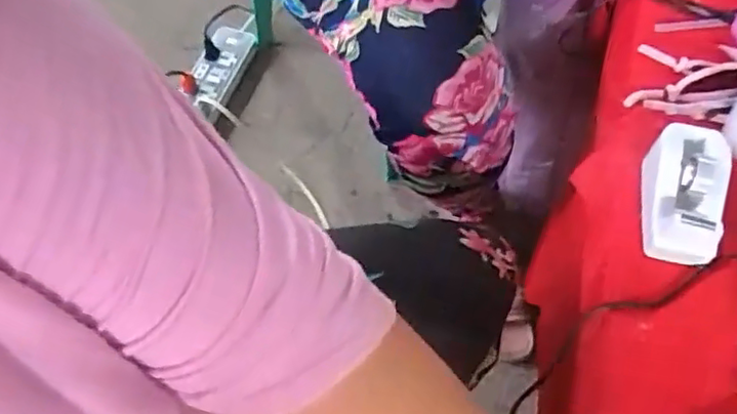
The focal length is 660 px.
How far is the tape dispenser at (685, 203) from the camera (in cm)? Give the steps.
Endpoints: (692, 124), (674, 264)
Physical size ≈ 10.7 cm
Size in the image = √((692 - 674)² + (264 - 124)²) = 141 px
Depth = focal length × physical size / size in the image = 660 × 10.7 / 141 = 50.1 cm
